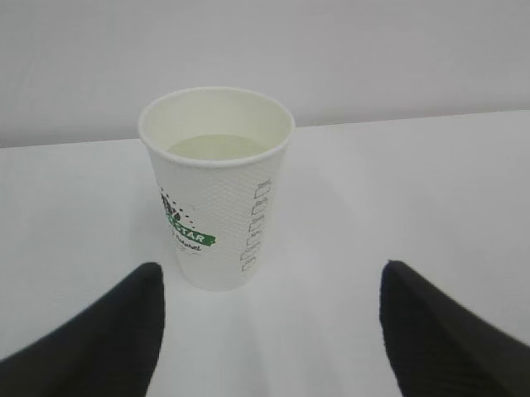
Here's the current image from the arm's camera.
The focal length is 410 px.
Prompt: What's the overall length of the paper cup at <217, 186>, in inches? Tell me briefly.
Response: Approximately 4.8 in.

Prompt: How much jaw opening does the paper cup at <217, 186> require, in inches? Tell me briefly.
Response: 2.7 in, roughly.

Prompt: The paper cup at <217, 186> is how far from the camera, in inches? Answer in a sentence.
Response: The depth is 8.1 in.

